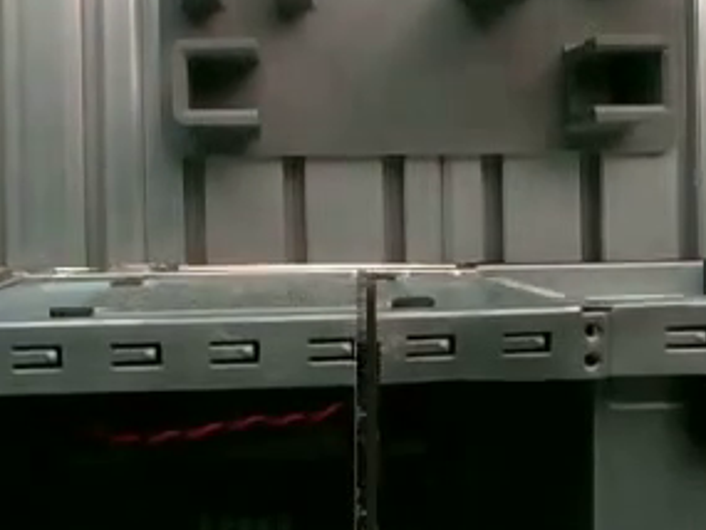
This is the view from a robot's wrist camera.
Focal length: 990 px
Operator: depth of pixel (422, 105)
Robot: Pixel (422, 105) sits about 15.2 inches away.
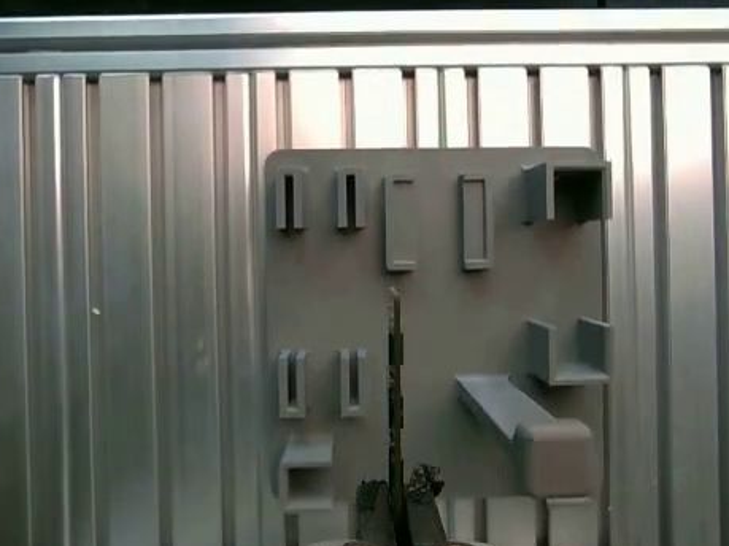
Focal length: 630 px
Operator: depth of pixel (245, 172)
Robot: Pixel (245, 172) sits about 15.2 inches away.
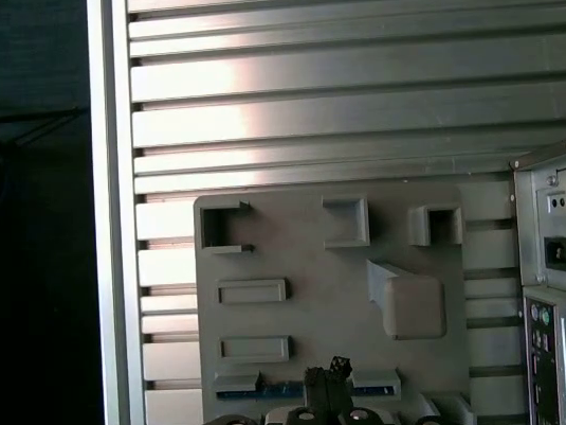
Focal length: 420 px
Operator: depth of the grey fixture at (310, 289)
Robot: The grey fixture at (310, 289) sits about 13.4 inches away.
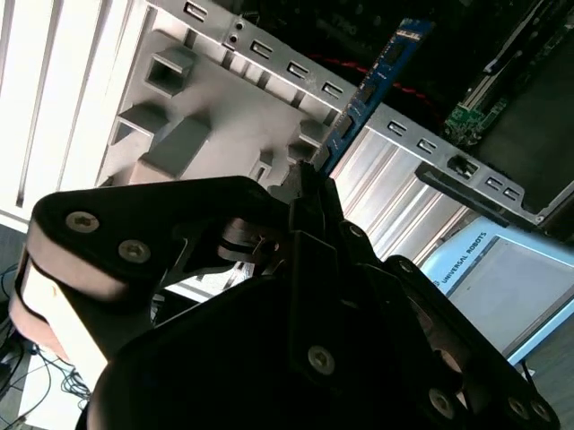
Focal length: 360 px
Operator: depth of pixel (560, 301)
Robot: Pixel (560, 301) sits about 18.7 inches away.
